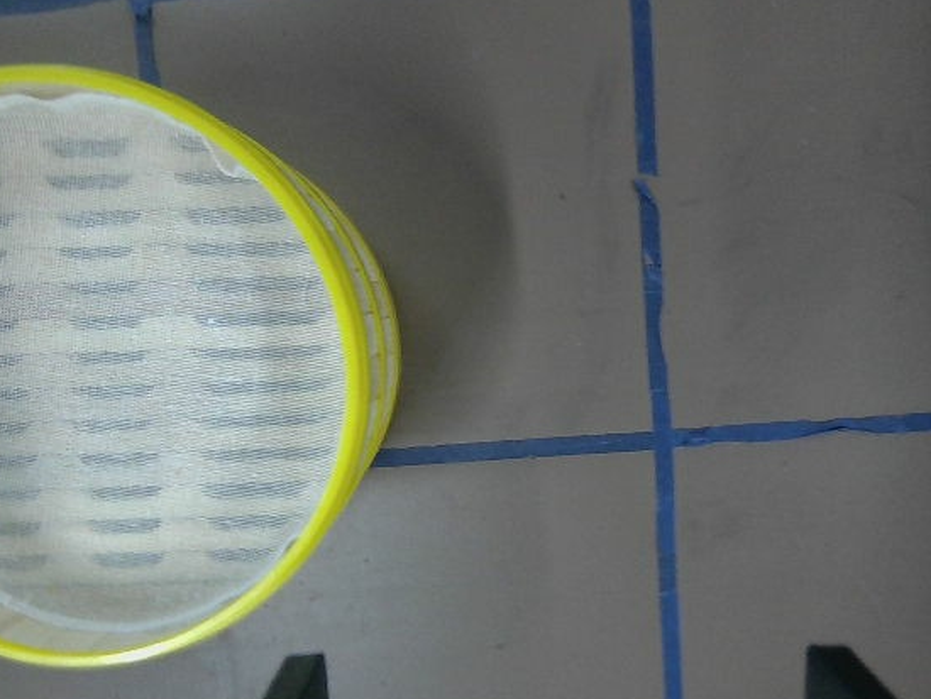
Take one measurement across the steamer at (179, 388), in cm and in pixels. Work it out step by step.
Actual size ≈ 20.1 cm
Opposite edges: (179, 97), (179, 649)
Size in the image = 649 - 97 = 552 px
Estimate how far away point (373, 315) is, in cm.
32.9
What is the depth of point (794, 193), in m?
0.391
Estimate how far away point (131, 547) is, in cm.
33.1
